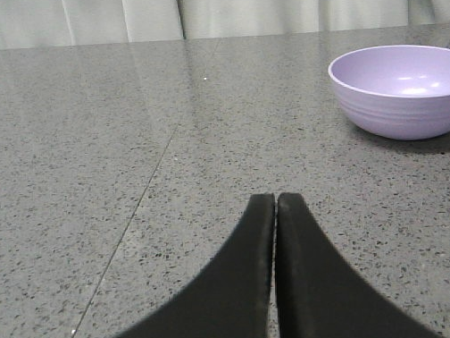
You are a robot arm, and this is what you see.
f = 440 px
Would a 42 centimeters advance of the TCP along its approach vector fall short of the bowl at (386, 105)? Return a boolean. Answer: False
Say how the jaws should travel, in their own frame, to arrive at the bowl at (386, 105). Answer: Right by 90 millimeters, then down by 50 millimeters, then forward by 231 millimeters
